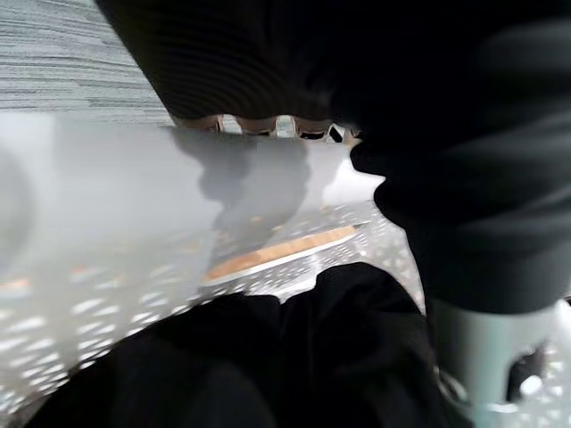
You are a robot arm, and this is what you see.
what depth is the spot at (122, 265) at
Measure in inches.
2.7 inches
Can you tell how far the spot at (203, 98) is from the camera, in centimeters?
8.0 centimeters
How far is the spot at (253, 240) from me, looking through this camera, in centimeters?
9.5 centimeters
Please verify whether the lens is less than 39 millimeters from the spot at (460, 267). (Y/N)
N
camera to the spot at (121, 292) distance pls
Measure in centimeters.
7.7 centimeters
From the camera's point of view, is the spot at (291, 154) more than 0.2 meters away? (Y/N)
N
